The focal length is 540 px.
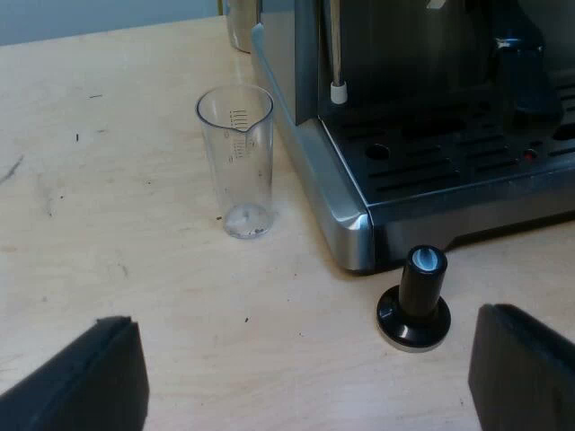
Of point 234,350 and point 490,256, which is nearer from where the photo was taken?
point 234,350

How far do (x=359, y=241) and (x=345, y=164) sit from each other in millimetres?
67

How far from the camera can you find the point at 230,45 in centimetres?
63.9

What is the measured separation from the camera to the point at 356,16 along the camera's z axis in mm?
391

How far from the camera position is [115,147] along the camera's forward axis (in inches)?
20.16

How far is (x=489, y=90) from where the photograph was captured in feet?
1.56

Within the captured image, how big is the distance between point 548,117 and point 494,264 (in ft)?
0.69

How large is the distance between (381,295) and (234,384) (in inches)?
4.70

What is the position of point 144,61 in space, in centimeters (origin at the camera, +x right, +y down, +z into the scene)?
(-16.9, -18.9, 61.7)

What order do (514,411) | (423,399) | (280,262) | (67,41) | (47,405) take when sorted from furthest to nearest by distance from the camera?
(67,41), (280,262), (423,399), (514,411), (47,405)

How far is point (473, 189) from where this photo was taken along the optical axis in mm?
392

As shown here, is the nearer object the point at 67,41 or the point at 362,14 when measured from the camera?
the point at 362,14

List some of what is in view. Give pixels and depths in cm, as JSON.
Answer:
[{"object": "machine", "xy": [350, 215], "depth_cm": 37.7}]

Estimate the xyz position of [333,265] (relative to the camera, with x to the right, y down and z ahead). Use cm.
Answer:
(3.0, 2.8, 41.5)

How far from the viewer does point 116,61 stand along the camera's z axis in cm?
61.7

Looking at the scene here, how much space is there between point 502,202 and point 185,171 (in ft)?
0.88

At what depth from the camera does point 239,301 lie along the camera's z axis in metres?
0.39

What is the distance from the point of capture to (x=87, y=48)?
24.98 inches
